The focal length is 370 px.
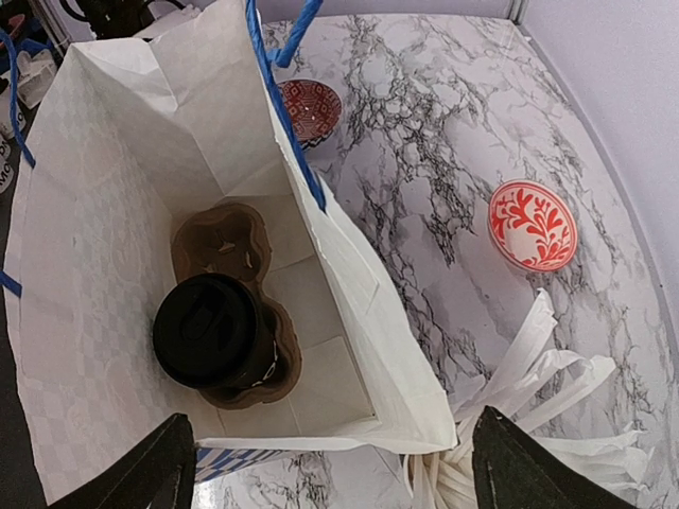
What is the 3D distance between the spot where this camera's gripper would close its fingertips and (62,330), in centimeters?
14.3

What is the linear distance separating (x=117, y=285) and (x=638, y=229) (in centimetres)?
64.4

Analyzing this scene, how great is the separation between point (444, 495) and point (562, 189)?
429 mm

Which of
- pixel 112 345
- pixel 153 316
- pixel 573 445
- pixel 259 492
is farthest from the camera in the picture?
pixel 259 492

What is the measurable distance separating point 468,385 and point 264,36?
2.182ft

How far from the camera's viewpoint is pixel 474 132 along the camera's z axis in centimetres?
48.9

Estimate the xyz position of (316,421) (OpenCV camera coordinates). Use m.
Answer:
(-0.014, 0.170, 0.342)

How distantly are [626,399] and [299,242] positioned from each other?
45.6cm

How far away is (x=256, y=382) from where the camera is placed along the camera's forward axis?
30.7cm

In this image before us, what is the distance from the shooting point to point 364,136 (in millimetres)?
487

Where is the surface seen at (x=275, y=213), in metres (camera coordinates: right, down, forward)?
(-0.066, -0.046, 0.431)

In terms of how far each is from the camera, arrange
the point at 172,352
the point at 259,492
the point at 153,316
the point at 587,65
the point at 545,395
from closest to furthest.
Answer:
1. the point at 172,352
2. the point at 153,316
3. the point at 259,492
4. the point at 545,395
5. the point at 587,65

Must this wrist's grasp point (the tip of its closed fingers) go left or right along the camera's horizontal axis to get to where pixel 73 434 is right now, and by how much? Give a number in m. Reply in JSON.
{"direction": "left", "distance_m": 0.119}

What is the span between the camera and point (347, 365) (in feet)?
1.197

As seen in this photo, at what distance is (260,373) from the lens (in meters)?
0.293

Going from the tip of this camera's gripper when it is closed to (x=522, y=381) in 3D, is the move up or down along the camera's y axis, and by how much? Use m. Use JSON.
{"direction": "down", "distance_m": 0.024}

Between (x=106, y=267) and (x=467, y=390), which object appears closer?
(x=106, y=267)

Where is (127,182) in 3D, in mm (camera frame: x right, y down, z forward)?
(-173, -59, 276)

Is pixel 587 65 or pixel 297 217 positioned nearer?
pixel 297 217

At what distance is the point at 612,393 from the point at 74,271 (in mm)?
535

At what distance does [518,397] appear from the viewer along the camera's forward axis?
189mm

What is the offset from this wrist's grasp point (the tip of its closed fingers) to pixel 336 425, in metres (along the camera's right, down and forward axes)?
(0.005, 0.122, 0.246)

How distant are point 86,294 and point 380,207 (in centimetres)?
34.0

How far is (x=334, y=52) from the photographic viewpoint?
22.59 inches

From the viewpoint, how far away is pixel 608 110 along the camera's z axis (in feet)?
1.524

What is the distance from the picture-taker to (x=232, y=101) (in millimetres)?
269

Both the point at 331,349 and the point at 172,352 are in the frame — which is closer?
the point at 172,352
